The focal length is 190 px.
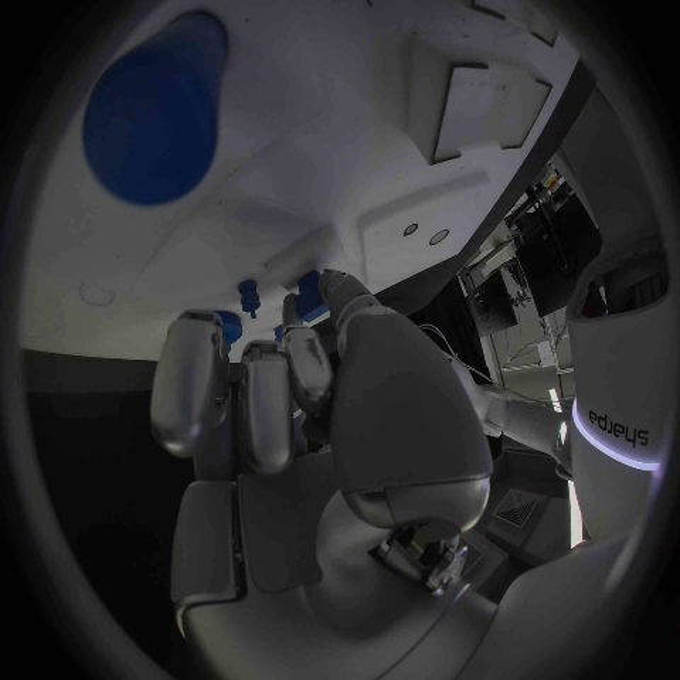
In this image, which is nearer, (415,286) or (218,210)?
(218,210)

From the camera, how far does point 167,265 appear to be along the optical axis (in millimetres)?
76

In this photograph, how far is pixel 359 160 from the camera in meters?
0.077

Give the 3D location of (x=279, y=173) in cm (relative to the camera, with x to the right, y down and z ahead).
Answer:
(-2.4, -5.8, 6.9)

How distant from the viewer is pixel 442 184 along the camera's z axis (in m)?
0.105

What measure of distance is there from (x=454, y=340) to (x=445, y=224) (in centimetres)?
146.0

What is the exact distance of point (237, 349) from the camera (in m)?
0.241

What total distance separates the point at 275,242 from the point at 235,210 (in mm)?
34

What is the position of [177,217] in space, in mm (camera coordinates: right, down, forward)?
(-55, -34, 48)

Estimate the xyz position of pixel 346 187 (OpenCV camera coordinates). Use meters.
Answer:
(0.006, -0.065, 0.090)

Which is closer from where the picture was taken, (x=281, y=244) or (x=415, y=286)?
(x=281, y=244)

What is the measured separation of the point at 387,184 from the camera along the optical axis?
0.097m

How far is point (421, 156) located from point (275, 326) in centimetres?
20.4

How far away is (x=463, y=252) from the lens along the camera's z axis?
27.0cm

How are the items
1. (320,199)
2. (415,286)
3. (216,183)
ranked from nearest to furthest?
1. (216,183)
2. (320,199)
3. (415,286)

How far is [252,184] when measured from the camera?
0.222ft

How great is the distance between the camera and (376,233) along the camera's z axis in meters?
0.123

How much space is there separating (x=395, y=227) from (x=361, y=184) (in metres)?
0.044

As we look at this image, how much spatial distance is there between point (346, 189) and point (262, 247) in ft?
0.183

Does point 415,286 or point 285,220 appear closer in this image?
point 285,220

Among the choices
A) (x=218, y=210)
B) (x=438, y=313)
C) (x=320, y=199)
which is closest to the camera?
(x=218, y=210)

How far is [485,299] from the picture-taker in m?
1.250

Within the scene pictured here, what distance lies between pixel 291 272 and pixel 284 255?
0.046 feet
